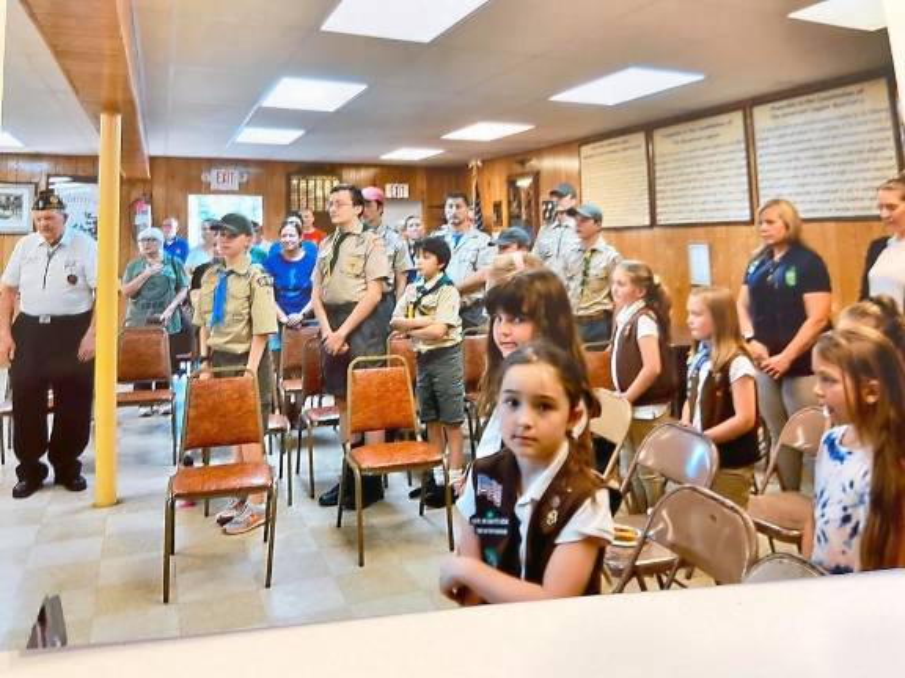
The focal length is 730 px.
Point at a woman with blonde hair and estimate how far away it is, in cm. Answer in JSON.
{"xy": [784, 322], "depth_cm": 414.4}
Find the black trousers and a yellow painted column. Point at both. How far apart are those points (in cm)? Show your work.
Black trousers: at (33, 388), depth ≈ 383.0 cm
Yellow painted column: at (107, 308), depth ≈ 402.1 cm
Difference across the image ≈ 52.2 cm
Depth difference = 402.1 - 383.0 = 19.1 cm
Distance = sqrt(difference across the image^2 + depth difference^2) = sqrt(52.2^2 + 19.1^2) = 55.6 cm
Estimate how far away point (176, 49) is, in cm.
448.2
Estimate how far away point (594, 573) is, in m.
3.548
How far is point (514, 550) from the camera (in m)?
3.527
